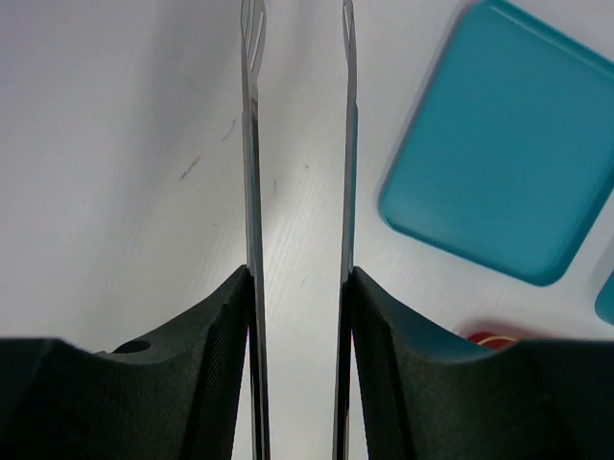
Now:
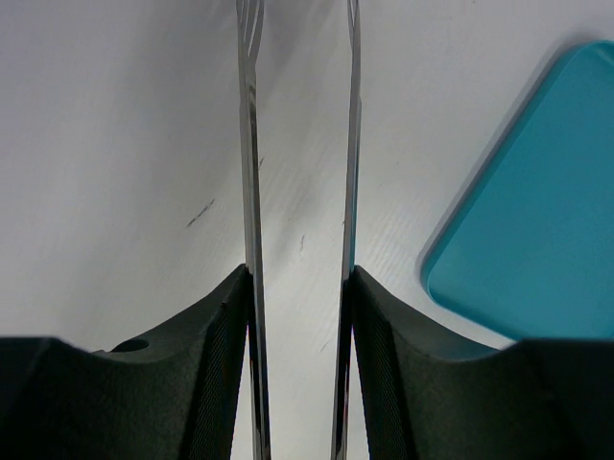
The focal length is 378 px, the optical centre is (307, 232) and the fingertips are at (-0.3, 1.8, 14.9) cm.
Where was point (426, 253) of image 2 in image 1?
[380, 189]
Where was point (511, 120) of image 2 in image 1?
[433, 70]
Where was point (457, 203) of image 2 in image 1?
[399, 144]
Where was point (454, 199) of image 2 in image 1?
[396, 141]
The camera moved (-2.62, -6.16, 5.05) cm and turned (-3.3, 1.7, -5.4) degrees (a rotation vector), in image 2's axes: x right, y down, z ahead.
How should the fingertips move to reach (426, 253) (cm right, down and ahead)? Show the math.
Match in image 1: (380, 189)
Lens distortion: small
With the camera's turn undone = (380, 189) rotated by (3.3, -1.7, 5.4) degrees = (374, 174)
Parallax in y = 174 - 253 = -79 px
Pixels from centre = 174 - 232 = -58 px
Depth = (focal length * move down - pixels from centre * move ahead) / parallax = (378 * (-6.16) - (-58) * 5.05) / (-79) = (-2328.48 - (-292.9)) / (-79) = -2035.58 / (-79) = 25.8 cm
Right of the camera = (x - centre x) * depth / focal length = (426 - 307) * 25.8 / 378 = 8.1 cm
Down from the camera = (y - centre y) * depth / focal length = (253 - 232) * 25.8 / 378 = 1.4 cm
From the fingertips = (right, down, depth) - fingertips = (8.1, 1.4, 25.8) - (-0.3, 1.8, 14.9) = (8.4, -0.4, 10.9) cm
Between the fingers? no
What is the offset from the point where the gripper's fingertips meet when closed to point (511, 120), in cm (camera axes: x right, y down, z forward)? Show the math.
Match in image 1: (433, 70)
Lens distortion: small
With the camera's turn undone = (433, 70) rotated by (3.3, -1.7, 5.4) degrees = (440, 58)
Parallax in x = 440 - 511 = -71 px
Pixels from centre = 440 - 307 = 133 px
Depth = (focal length * move right - pixels from centre * move ahead) / parallax = (378 * (-2.62) - 133 * 5.05) / (-71) = (-990.36 - 671.65) / (-71) = -1662.01 / (-71) = 23.4 cm
Right of the camera ~ 12.8 cm
Down from the camera ~ -7.0 cm
From the fingertips = (right, down, depth) - fingertips = (12.8, -7.0, 23.4) - (-0.3, 1.8, 14.9) = (13.1, -8.8, 8.5) cm
Between the fingers? no
